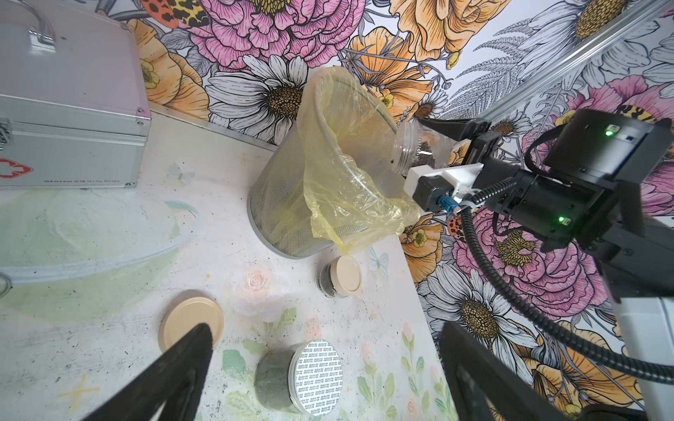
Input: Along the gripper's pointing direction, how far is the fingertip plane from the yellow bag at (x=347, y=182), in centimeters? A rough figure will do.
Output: Something like 22 centimeters.
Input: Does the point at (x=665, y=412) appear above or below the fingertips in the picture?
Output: In the picture, the point at (x=665, y=412) is below the fingertips.
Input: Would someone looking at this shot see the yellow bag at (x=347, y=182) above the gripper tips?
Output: Yes.
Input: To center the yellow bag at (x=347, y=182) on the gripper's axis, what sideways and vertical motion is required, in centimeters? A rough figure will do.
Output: Move the gripper 2 centimeters to the right and 3 centimeters down.
